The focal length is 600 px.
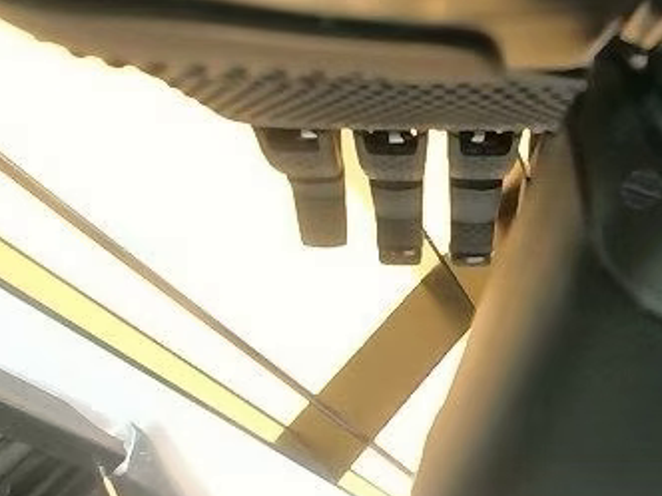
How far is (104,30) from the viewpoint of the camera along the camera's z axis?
0.190 feet

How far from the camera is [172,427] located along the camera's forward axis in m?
0.462

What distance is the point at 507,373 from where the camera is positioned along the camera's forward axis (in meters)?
0.063

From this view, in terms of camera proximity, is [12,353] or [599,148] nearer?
[599,148]

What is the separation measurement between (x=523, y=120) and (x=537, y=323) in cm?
2.5

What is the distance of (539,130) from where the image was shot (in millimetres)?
70

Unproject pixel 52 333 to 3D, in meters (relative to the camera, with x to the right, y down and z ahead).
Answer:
(-0.177, 0.059, 0.443)

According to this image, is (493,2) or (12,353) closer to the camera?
(493,2)

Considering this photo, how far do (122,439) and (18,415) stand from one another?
82mm

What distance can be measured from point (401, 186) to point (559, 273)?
8.8cm

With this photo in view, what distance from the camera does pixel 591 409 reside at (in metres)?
0.056

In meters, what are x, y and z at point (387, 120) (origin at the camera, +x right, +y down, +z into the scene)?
(0.007, -0.016, 0.078)

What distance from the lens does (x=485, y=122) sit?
0.074m

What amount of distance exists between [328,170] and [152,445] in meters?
0.375

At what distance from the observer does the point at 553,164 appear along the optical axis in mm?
58

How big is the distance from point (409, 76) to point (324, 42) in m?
0.010

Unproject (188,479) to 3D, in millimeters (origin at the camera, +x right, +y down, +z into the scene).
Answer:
(-92, 153, 413)

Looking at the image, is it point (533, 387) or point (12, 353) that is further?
point (12, 353)

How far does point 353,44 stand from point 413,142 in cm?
6.8

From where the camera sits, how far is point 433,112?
73 millimetres

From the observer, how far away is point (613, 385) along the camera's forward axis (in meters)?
0.055
